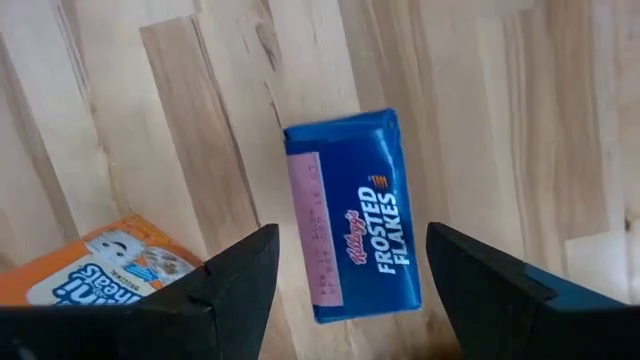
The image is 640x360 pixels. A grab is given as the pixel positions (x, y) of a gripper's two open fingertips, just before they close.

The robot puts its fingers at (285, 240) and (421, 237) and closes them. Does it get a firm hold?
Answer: Yes

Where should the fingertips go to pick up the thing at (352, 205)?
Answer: [[275, 213], [421, 191]]

